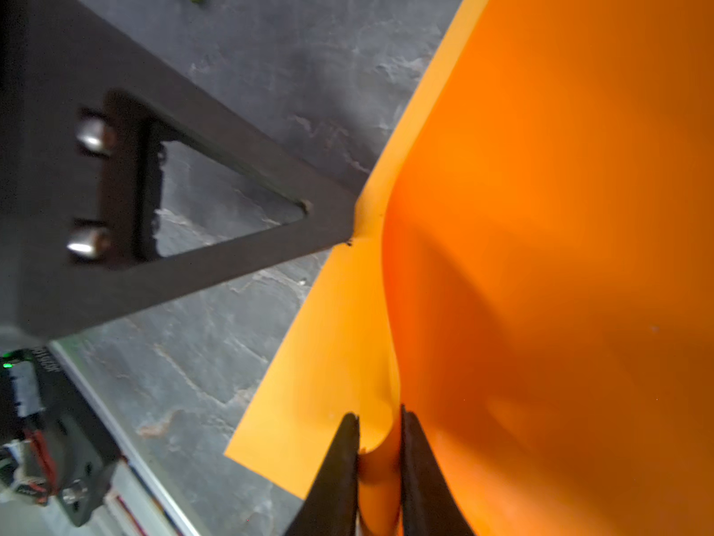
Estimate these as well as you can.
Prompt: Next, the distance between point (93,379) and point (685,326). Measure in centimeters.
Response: Close to 30.2 cm.

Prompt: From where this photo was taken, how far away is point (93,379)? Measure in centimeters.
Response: The depth is 21.4 cm.

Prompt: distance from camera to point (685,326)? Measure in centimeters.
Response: Around 7.7 cm.

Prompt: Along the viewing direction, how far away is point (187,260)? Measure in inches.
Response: Around 3.1 in.

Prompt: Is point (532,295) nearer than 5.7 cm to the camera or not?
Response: No

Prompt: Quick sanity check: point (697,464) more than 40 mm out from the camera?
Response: Yes

